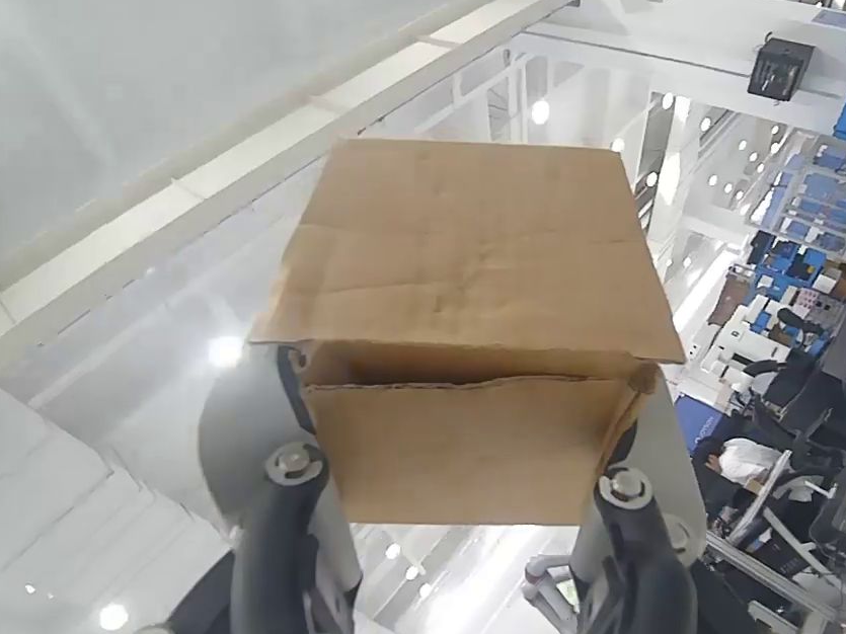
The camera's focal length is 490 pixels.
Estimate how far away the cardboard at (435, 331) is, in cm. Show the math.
Actual size ≈ 8.6 cm
Edges: (256, 327), (678, 338)
Apparent size = √((678 − 256)² + (338 − 327)²) = 422 px
Distance from the camera = focal length × actual size / apparent size = 490 × 8.6 / 422 = 10.0 cm
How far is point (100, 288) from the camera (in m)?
4.712
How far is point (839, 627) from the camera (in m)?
2.584
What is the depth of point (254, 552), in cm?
7.6
